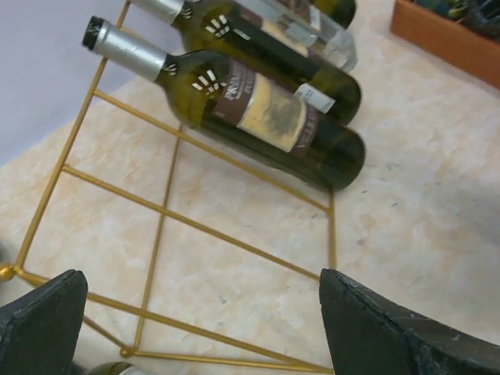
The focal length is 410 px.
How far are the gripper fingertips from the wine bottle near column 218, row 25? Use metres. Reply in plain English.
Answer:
The straight-line distance between the gripper tips and the wine bottle near column 218, row 25 is 0.333 metres.
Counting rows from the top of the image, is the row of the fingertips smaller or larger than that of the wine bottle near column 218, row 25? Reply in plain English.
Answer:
The row number is larger for the fingertips.
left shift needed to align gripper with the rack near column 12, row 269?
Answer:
yes
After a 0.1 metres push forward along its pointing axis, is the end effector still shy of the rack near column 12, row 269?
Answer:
no
